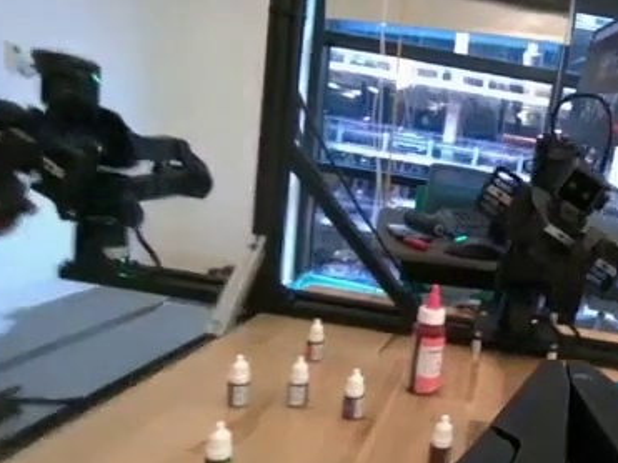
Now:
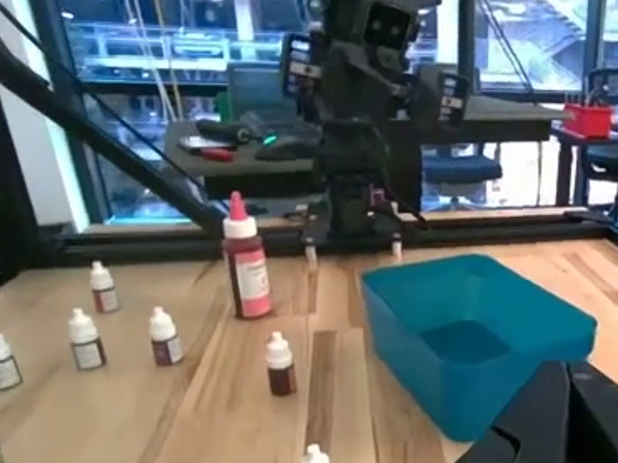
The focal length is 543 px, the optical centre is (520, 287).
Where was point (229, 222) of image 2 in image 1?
[424, 309]
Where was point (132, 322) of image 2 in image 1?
[330, 374]
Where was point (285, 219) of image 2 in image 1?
[458, 309]
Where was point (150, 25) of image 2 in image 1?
[379, 124]
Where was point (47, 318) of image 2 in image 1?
[271, 356]
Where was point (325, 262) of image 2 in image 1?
[487, 356]
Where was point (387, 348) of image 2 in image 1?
hidden
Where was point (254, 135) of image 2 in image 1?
[446, 231]
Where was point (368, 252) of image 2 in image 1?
[526, 355]
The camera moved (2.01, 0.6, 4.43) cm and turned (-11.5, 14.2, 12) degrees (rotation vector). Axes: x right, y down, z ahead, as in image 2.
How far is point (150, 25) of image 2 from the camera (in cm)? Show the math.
Same point in image 1: (379, 124)
Lens distortion: small
Without the rotation = (379, 124) rotated by (11.5, -14.2, -12) degrees = (150, 25)
Disparity in x = 150 - 150 = 0 px, too small to triangulate
Estimated depth: about 283.6 cm
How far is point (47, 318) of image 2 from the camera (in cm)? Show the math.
Same point in image 1: (271, 356)
Lens distortion: too large to triangulate
Estimated depth: about 49.6 cm
